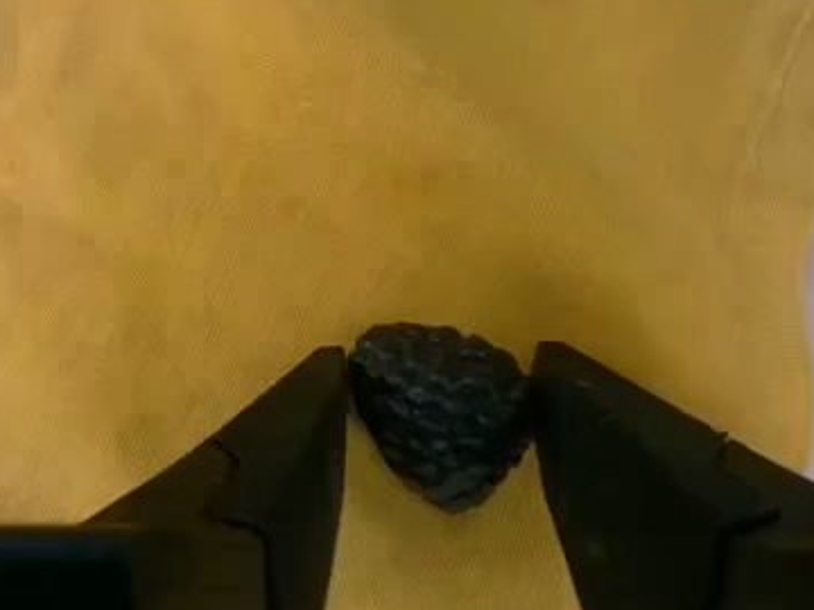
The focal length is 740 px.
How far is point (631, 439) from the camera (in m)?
0.074
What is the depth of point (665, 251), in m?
0.116
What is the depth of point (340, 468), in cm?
8.9
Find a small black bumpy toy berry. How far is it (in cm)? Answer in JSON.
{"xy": [442, 387], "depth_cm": 10.0}
